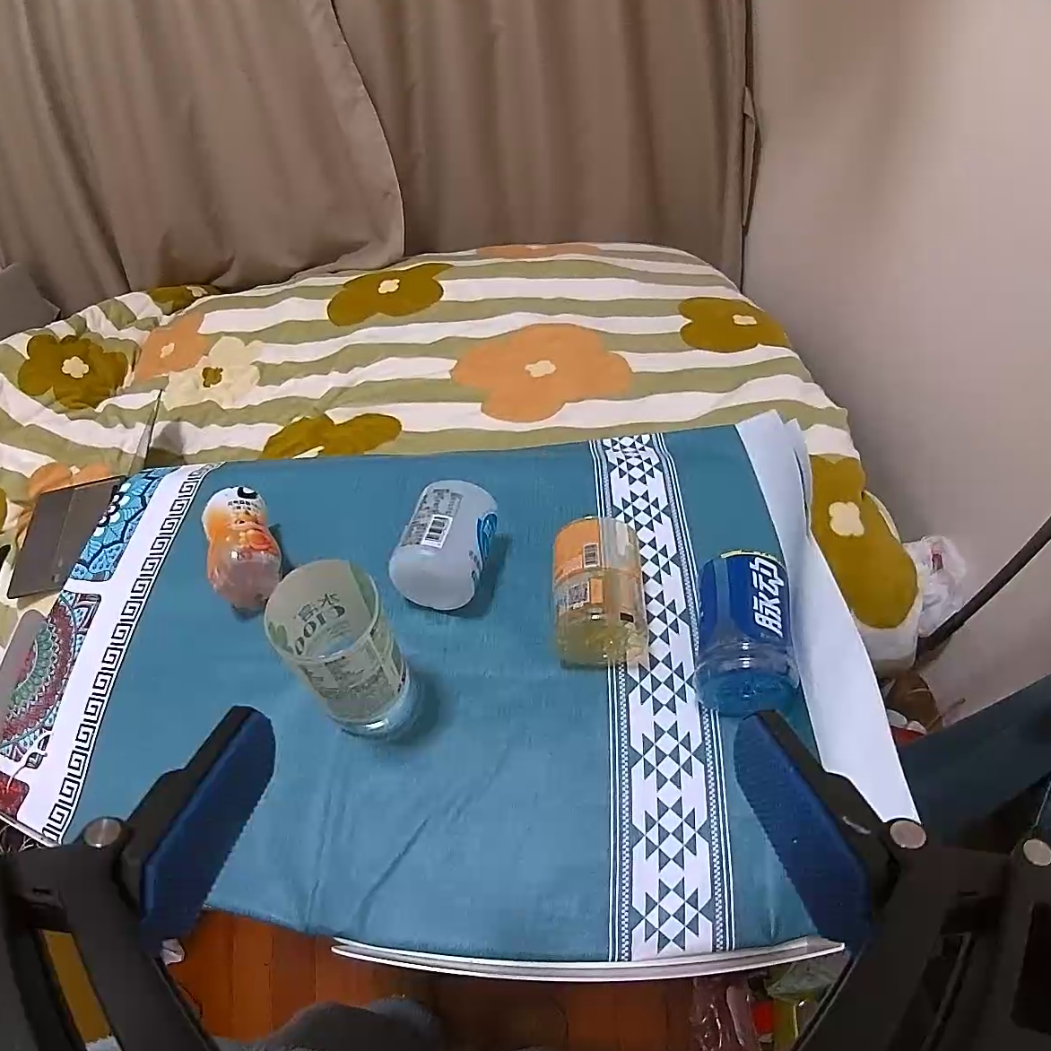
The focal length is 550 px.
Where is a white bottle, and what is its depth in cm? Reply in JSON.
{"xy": [435, 568], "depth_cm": 35.4}
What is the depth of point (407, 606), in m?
0.397
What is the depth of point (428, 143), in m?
1.098
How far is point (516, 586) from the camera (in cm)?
40.0
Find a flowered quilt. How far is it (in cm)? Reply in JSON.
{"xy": [569, 342], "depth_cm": 92.3}
